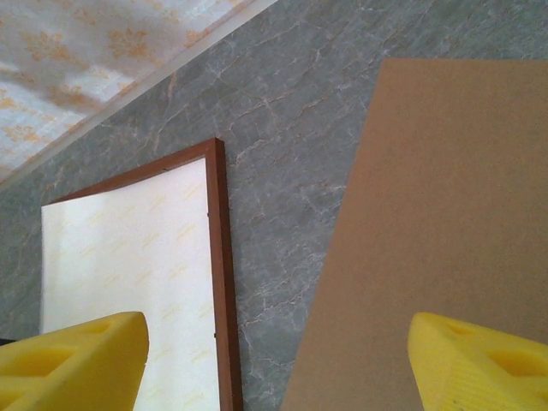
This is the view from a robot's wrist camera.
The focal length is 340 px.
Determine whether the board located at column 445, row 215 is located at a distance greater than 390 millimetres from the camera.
no
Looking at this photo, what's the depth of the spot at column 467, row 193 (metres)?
0.235 metres
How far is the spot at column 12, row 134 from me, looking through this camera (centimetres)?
54.9 centimetres
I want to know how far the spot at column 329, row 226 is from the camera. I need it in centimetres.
28.7 centimetres
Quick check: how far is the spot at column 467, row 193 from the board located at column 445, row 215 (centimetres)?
2.1 centimetres
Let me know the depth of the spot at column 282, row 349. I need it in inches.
11.5 inches
